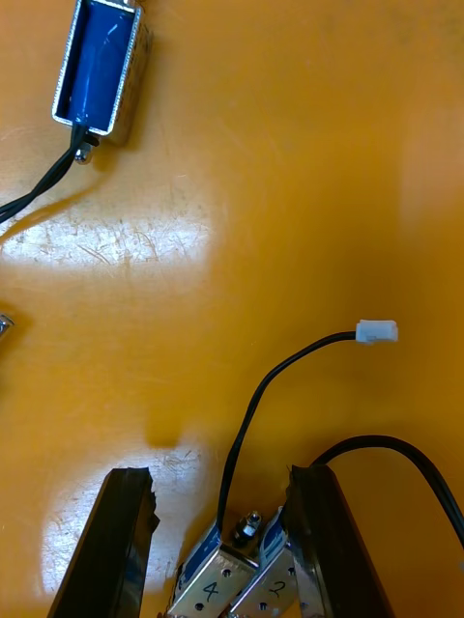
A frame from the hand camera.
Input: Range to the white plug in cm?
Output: Its depth is about 11.0cm.
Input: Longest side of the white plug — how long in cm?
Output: I'd put the white plug at 1.2cm.
